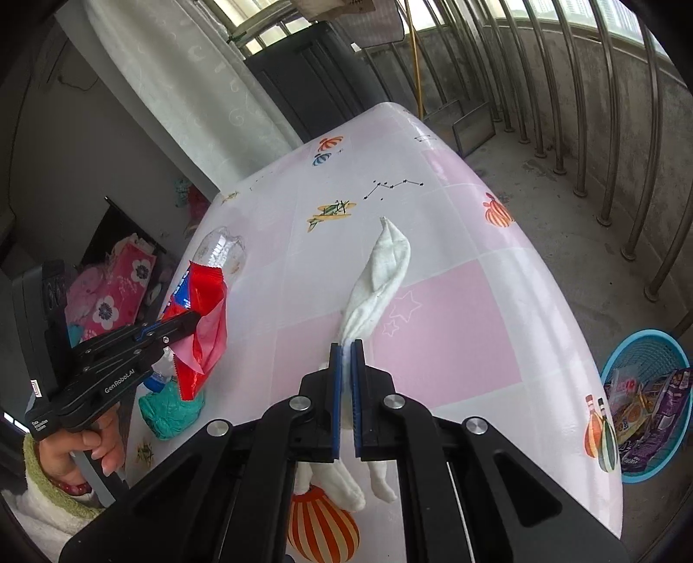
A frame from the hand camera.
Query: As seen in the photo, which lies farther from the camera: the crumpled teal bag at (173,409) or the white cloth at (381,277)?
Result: The crumpled teal bag
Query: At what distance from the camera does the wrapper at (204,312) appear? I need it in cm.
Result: Roughly 19.2cm
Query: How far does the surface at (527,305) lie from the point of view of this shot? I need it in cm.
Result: Roughly 14.7cm
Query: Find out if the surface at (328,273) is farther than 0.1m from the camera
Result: Yes
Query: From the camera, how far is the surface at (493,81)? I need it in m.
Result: Roughly 0.856m
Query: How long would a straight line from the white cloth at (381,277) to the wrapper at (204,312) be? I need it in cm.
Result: Roughly 14.2cm
